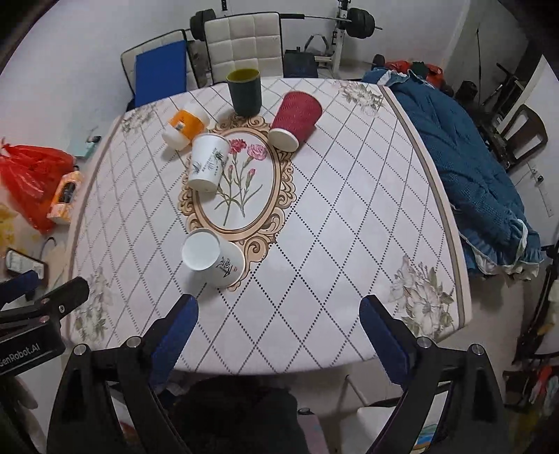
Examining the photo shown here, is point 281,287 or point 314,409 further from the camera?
point 314,409

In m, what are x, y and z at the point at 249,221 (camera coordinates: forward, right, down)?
(0.362, -0.049, -0.024)

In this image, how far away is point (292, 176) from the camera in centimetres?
39.9

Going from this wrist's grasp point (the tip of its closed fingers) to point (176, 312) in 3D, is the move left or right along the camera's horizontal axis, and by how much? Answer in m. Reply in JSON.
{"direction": "left", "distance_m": 0.051}

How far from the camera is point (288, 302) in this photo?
12.26 inches

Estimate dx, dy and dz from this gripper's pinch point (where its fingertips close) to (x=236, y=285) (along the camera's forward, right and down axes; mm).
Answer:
(191, -66, 40)

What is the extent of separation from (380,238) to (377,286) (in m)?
0.087

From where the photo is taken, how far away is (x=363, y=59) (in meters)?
1.693

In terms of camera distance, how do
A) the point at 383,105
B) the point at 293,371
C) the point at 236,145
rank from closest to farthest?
the point at 293,371 → the point at 236,145 → the point at 383,105

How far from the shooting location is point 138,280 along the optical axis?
0.317 metres

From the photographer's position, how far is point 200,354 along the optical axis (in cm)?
27.6

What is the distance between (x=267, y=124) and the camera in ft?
1.495

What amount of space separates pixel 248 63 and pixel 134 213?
1.061m

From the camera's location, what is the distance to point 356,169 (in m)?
0.409

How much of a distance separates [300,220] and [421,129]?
1.063m

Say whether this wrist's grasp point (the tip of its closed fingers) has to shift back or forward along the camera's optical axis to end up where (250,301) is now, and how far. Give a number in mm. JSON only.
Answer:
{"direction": "forward", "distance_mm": 182}

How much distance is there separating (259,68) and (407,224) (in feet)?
3.747

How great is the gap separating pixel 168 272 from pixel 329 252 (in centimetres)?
27.2

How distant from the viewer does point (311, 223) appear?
1.186ft

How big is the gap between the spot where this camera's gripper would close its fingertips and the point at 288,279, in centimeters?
19.9

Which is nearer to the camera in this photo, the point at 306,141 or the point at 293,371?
the point at 293,371

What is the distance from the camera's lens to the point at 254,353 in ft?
0.919

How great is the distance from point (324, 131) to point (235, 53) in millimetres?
905

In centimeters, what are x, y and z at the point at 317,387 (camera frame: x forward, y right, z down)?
(83.1, 18.1, 72.7)

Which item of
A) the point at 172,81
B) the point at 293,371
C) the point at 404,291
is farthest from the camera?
the point at 172,81

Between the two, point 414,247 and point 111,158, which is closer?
point 414,247

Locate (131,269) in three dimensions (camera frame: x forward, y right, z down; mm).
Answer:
(324, -271, 62)
